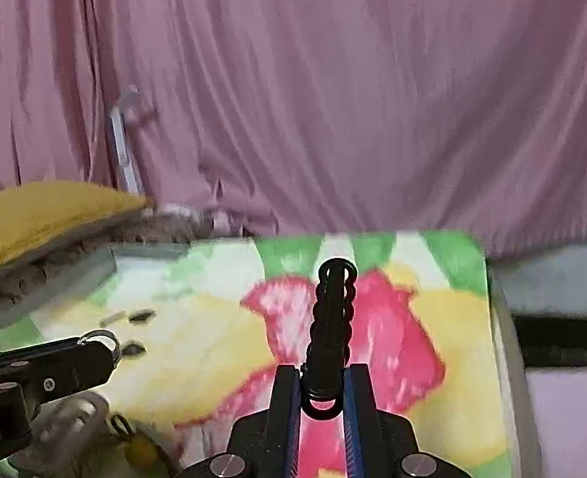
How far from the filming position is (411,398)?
0.739ft

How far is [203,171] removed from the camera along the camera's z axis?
55.80 inches

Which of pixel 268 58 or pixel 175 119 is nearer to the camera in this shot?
pixel 268 58

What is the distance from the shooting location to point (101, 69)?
1.33 metres

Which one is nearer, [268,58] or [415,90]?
[415,90]

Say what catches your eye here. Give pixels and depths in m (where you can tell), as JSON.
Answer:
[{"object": "yellow bead", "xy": [141, 452], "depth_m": 0.189}, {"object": "black beaded band", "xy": [330, 335]}]

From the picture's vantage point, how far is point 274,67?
1208mm

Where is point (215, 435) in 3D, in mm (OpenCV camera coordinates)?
(-42, 102, 215)

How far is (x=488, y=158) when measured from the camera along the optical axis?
44.18 inches

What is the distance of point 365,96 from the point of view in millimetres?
1153

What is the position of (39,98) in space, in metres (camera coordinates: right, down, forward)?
(-0.969, -0.546, 1.444)

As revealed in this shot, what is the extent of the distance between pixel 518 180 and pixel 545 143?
132 mm

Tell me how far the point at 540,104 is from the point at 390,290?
1.02m

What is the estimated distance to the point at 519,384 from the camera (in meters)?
0.19

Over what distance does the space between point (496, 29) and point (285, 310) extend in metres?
1.03

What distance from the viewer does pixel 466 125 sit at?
110.1 centimetres

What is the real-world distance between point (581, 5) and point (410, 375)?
3.915 feet
